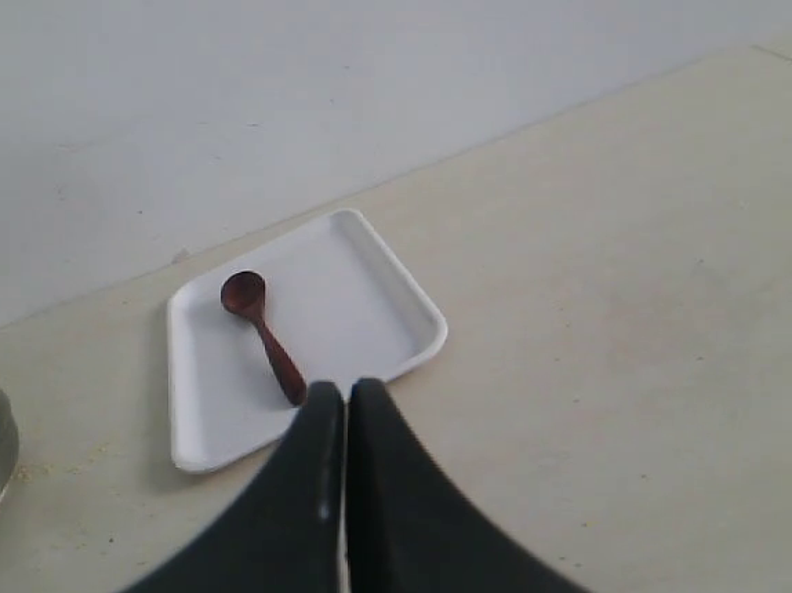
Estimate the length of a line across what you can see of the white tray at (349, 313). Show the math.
True size ≈ 19.6 cm
Edges: (169, 391), (408, 272)
Apparent size = √((408 − 169)² + (391 − 272)²) = 267 px
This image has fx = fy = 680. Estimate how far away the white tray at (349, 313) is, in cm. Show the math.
Depth = focal length × true size ÷ apparent size = 680 × 19.6 ÷ 267 = 49.9 cm
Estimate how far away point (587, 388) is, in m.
0.372
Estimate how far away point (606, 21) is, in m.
0.617
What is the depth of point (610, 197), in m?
0.518
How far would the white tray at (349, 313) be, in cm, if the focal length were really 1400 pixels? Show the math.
Depth = focal length × true size ÷ apparent size = 1400 × 19.6 ÷ 267 = 102.8 cm
